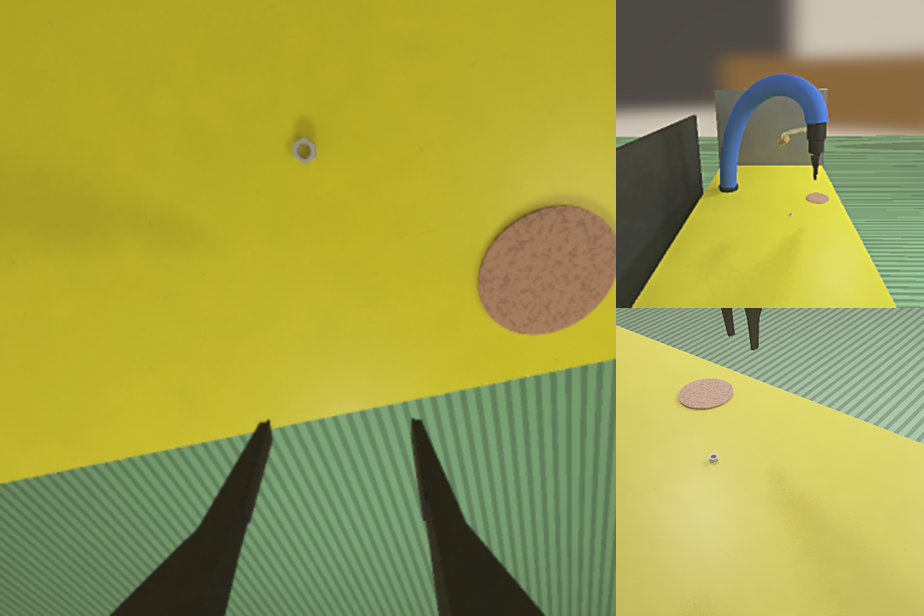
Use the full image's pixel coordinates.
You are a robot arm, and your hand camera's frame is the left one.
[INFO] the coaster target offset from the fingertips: 141 mm right, 11 mm up, 148 mm forward.
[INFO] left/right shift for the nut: 31 mm left.
